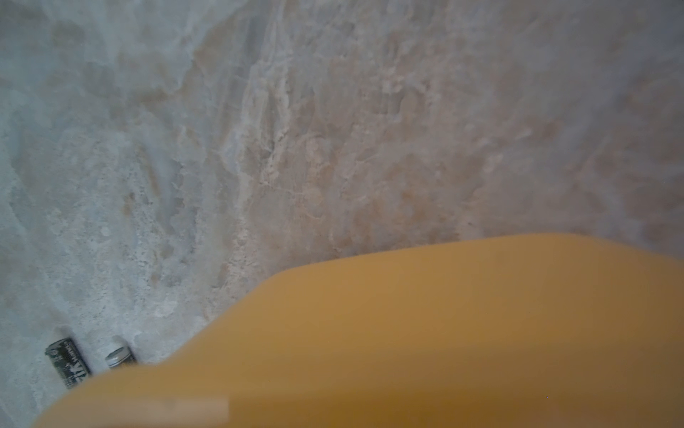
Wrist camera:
<question>What is the depth value of the spot at pixel [195, 119]?
A) 4 centimetres
B) 2 centimetres
C) 8 centimetres</question>
<answer>C</answer>
<question>What is the depth value of the spot at pixel [559, 78]?
A) 6 centimetres
B) 10 centimetres</question>
<answer>A</answer>
<question>What is the depth value of the spot at pixel [503, 93]?
A) 6 centimetres
B) 11 centimetres</question>
<answer>A</answer>
<question>What is the depth value of the spot at pixel [191, 190]?
A) 4 centimetres
B) 9 centimetres
C) 6 centimetres
D) 3 centimetres</question>
<answer>B</answer>
<question>What is the depth value of the spot at pixel [436, 37]?
A) 15 centimetres
B) 9 centimetres
C) 4 centimetres
D) 6 centimetres</question>
<answer>D</answer>
